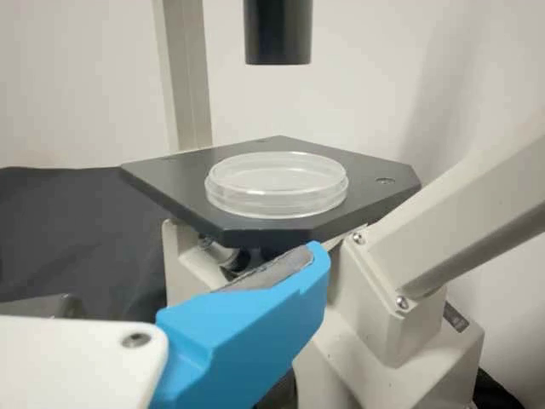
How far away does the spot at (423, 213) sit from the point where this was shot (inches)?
7 in from the camera.
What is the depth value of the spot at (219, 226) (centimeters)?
I'd say 20 cm.
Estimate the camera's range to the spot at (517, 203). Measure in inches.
Roughly 6 in.
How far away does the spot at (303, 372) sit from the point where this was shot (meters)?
Roughly 0.23 m.
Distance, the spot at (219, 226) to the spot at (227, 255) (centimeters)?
Roughly 7 cm.
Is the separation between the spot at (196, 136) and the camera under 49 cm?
yes
